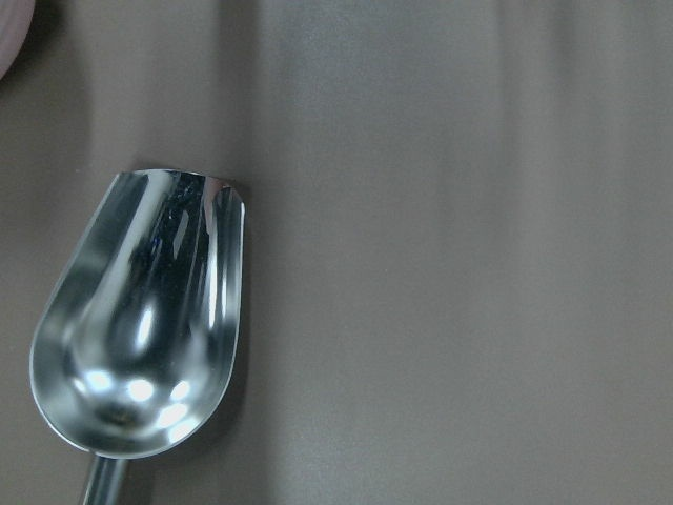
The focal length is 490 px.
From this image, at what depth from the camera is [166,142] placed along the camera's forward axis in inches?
10.93

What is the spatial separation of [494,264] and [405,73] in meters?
0.12

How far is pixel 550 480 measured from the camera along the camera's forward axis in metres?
0.28

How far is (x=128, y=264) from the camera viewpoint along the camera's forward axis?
9.77 inches

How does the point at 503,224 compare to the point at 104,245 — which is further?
the point at 503,224

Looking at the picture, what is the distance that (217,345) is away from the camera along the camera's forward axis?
249 mm

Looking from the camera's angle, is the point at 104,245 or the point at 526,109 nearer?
the point at 104,245

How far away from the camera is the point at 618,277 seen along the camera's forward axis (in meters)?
0.28

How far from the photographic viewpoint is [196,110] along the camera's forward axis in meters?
0.28

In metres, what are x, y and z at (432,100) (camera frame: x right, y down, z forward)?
(0.055, -0.087, 0.281)

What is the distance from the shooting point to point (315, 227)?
27.9cm

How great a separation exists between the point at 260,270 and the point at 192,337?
5.3 cm

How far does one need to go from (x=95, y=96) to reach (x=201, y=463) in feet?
0.71

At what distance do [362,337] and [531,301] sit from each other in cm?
10.0

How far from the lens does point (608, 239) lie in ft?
0.93

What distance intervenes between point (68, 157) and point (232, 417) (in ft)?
0.57

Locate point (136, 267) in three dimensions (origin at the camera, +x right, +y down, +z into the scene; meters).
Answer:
(-0.103, 0.009, 0.249)

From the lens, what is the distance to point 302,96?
11.00 inches

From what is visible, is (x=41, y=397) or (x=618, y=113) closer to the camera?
(x=41, y=397)

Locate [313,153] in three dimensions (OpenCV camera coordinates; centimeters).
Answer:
(-1.4, -5.6, 27.9)

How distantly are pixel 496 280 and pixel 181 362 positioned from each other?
0.588ft
